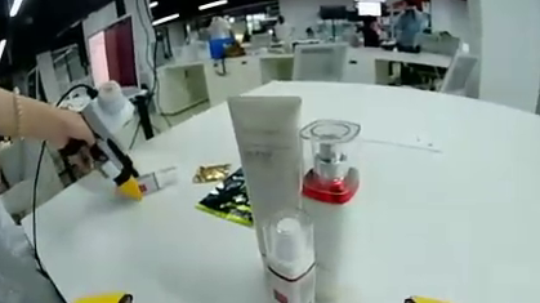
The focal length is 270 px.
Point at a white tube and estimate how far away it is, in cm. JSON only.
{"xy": [264, 121], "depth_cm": 20.0}
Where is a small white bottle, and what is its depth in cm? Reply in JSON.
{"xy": [290, 257], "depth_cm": 17.1}
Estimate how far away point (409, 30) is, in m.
3.492
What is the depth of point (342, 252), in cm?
20.7
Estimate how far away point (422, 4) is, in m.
4.179
